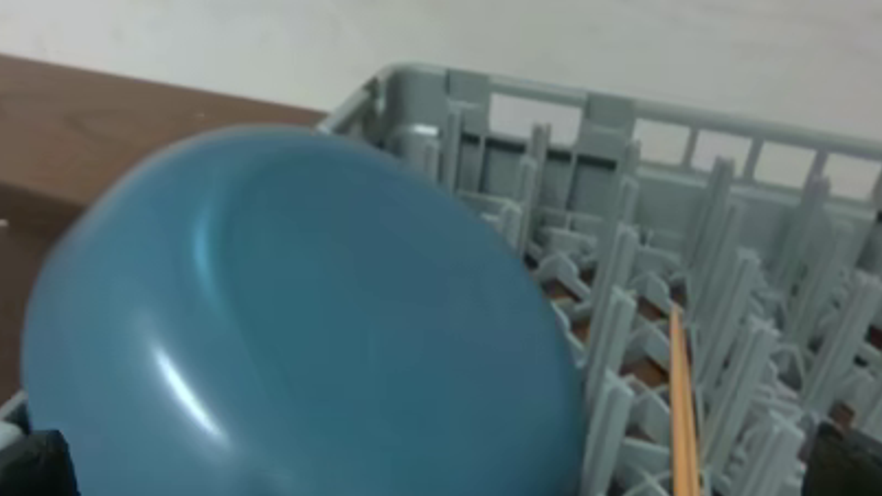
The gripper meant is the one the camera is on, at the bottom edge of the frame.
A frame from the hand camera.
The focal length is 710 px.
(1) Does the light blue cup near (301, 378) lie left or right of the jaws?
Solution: Left.
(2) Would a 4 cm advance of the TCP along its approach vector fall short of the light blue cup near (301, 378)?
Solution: Yes.
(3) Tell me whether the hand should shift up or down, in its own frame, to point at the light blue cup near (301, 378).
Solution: Down.
